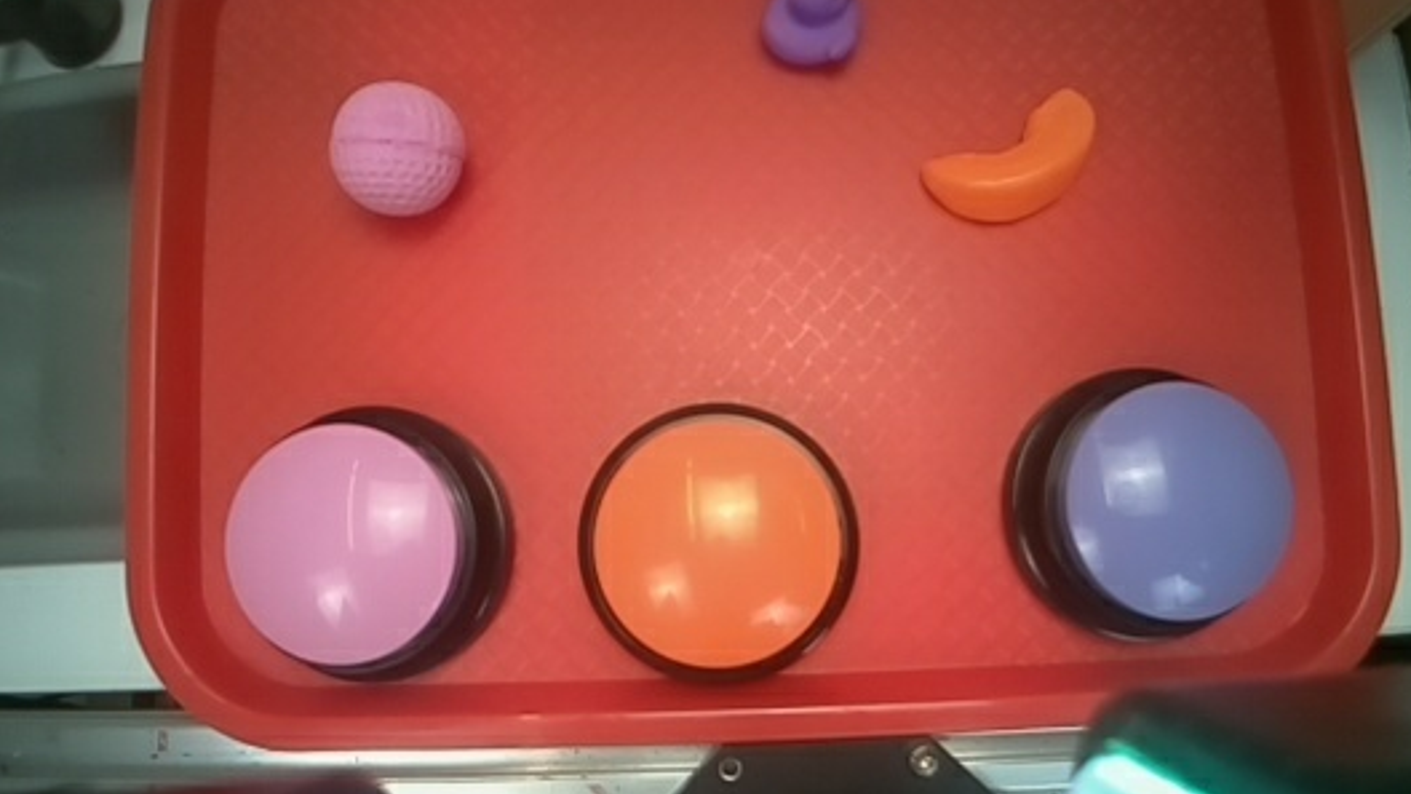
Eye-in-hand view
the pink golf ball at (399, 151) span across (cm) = 4.2
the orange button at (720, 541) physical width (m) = 0.082
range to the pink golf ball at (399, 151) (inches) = 10.6
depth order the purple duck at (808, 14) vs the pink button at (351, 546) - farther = purple duck
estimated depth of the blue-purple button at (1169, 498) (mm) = 263
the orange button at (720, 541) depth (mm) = 256
